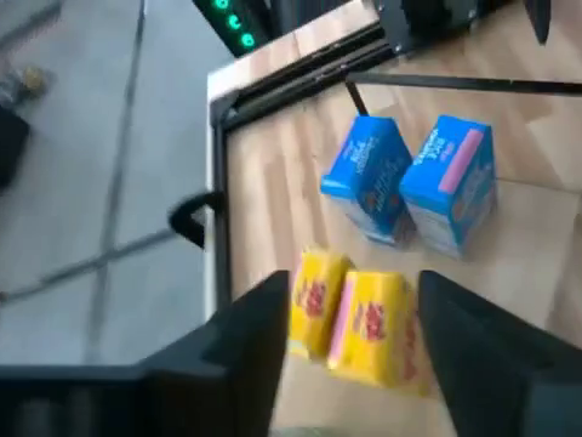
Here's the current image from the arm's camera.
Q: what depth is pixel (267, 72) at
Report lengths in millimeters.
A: Depth: 697 mm.
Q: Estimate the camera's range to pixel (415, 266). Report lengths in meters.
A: Looks like 0.381 m.
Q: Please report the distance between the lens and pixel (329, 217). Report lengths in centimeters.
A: I'd estimate 51.0 cm.
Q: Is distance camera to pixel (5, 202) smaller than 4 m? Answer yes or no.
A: Yes
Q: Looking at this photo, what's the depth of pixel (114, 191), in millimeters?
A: About 2384 mm from the camera.
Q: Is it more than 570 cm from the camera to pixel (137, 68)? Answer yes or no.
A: No
